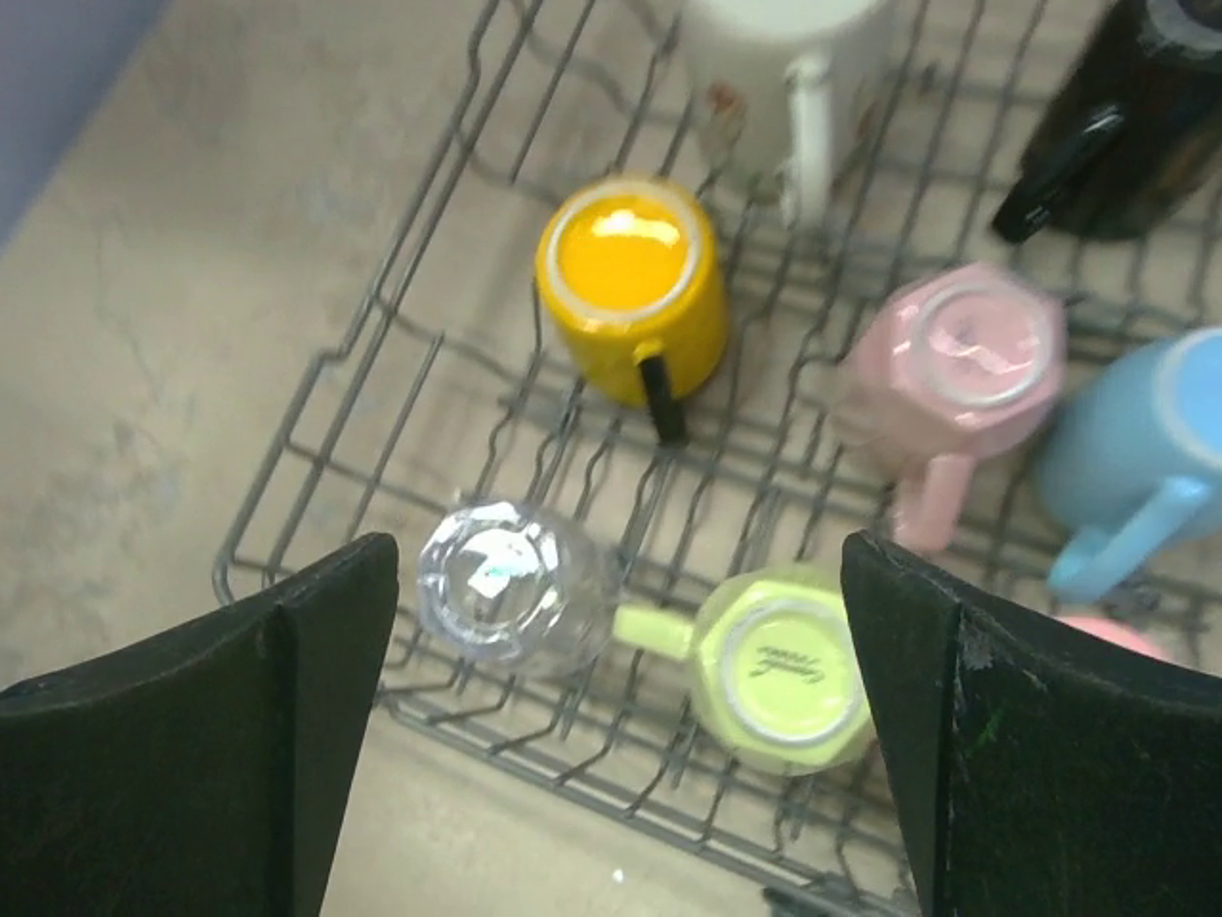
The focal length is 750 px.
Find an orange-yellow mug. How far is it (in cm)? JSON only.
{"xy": [625, 262], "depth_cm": 33.5}
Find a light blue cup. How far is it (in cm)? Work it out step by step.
Pixel: (1131, 463)
Endpoints: (1128, 356), (1128, 575)
Apparent size = 575 - 356 = 219 px
Actual size ≈ 8.6 cm
Distance = focal length * actual size / apparent size = 750 * 8.6 / 219 = 29.5 cm
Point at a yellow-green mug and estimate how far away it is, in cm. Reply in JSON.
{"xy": [766, 648], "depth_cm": 25.5}
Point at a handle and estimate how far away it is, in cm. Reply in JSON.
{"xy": [1037, 191], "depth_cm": 34.2}
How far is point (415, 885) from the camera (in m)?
0.376
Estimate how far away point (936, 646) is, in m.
0.104
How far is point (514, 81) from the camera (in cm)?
48.9
